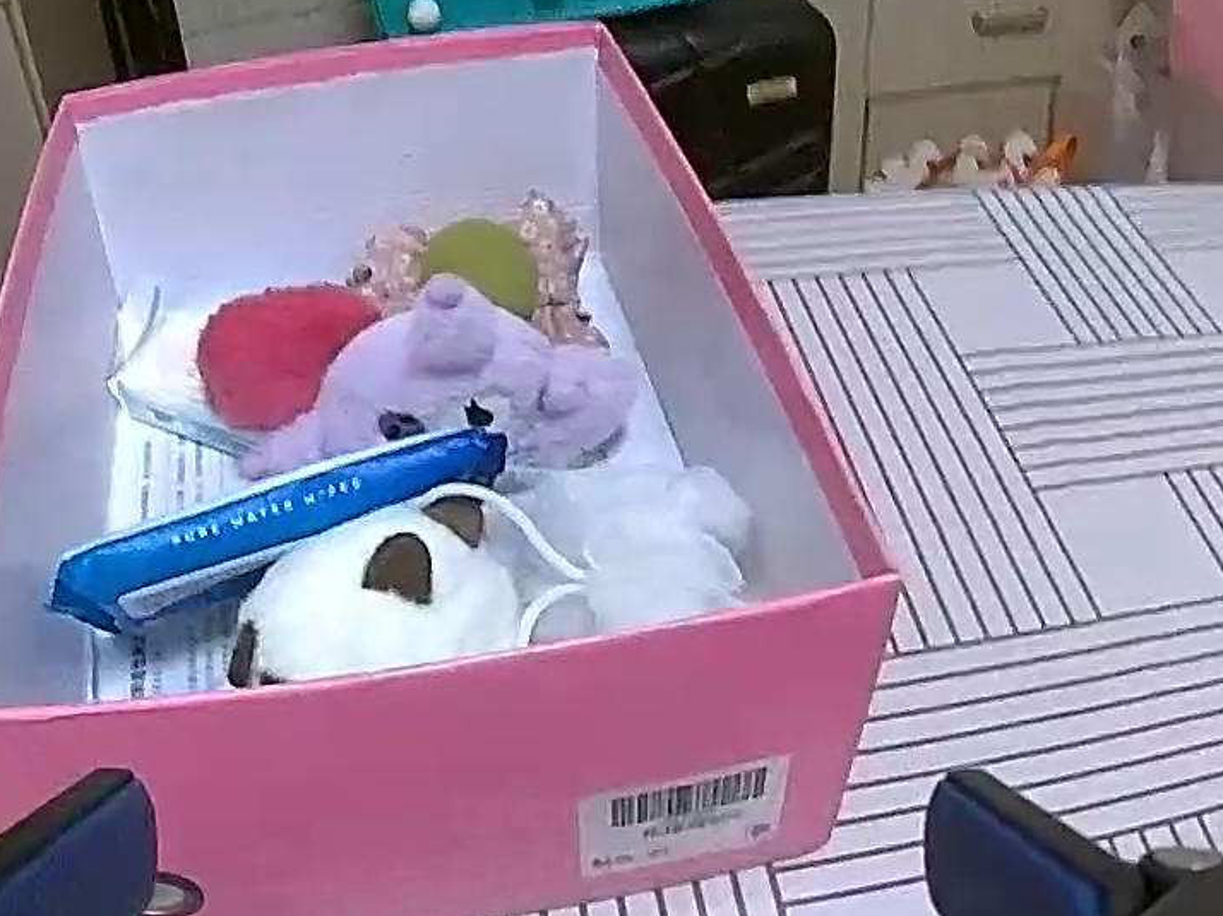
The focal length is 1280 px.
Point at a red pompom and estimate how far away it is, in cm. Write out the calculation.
Position in the image: (273, 355)
Edges: (218, 418), (320, 283)
Apparent size = sqrt((320 - 218)^2 + (418 - 283)^2) = 169 px
Actual size ≈ 5.5 cm
Distance from the camera = focal length * actual size / apparent size = 1280 * 5.5 / 169 = 41.7 cm
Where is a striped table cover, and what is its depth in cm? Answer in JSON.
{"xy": [1165, 458], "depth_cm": 42.7}
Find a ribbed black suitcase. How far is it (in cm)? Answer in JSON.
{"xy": [728, 81], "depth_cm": 101.8}
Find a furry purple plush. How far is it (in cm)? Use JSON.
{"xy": [465, 389], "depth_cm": 36.2}
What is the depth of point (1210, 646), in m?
0.364
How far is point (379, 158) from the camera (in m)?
0.471
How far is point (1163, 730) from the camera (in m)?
0.343
